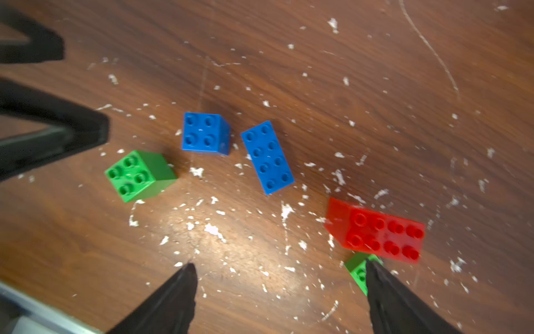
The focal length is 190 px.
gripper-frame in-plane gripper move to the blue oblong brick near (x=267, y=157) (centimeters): 0.9 left and 1.3 up
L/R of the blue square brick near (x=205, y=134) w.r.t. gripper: left
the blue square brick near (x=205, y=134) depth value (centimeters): 16.8
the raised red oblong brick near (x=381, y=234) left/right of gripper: right
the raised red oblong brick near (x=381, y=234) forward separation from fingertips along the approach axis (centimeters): 5.0
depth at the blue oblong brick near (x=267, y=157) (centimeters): 18.8
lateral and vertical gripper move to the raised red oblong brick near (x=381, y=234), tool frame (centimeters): 8.3 right and 2.2 down
